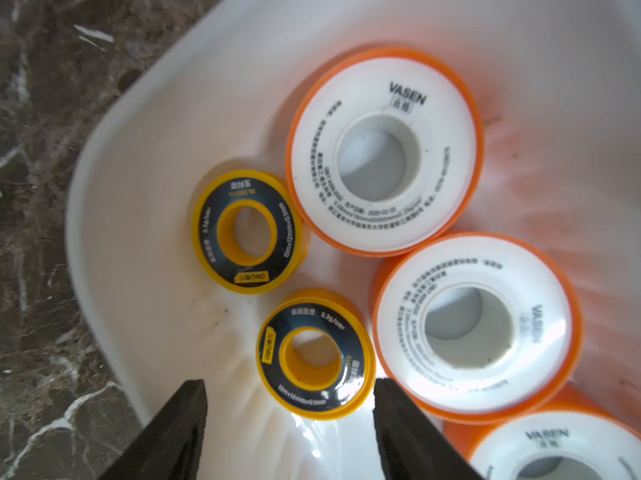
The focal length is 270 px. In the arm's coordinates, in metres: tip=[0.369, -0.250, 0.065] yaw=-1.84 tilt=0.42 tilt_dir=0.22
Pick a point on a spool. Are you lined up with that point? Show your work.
Spool: pixel (315, 353)
Spot straight below the gripper: (307, 331)
Gap right in the image: about 0.005 m
Gap up in the image: about -0.010 m
Image right, in the arm's axes = (cos(yaw), sin(yaw)) = (cos(-1.84), sin(-1.84)) = (-0.266, -0.964)
Image up, in the arm's axes = (-sin(yaw), cos(yaw)) = (0.964, -0.266)
Move = gap right * image right + gap up * image up = 0.005 * (-0.266, -0.964) + (-0.010) * (0.964, -0.266) = (-0.011, -0.002) m
New position = tip + move = (0.369, -0.250) + (-0.011, -0.002) = (0.358, -0.252) m
Distance to move = sqrt((-0.011)^2 + (-0.002)^2) = 0.011 m
Lined up (within 0.02 m)? 0.011 < 0.02, so yes
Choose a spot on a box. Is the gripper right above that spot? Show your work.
Box: pixel (105, 233)
Spot straight below the gripper: (307, 331)
Gap right in the image: about -0.064 m
Gap up in the image: about 0.052 m
Image right, in the arm's axes = (cos(yaw), sin(yaw)) = (cos(-1.84), sin(-1.84)) = (-0.266, -0.964)
Image up, in the arm's axes = (-sin(yaw), cos(yaw)) = (0.964, -0.266)
Move = gap right * image right + gap up * image up = -0.064 * (-0.266, -0.964) + 0.052 * (0.964, -0.266) = (0.067, 0.048) m
New position = tip + move = (0.369, -0.250) + (0.067, 0.048) = (0.436, -0.202) m
Distance to move = sqrt(0.067^2 + 0.048^2) = 0.082 m
Lined up (within 0.02 m)? 0.082 >= 0.02, so no
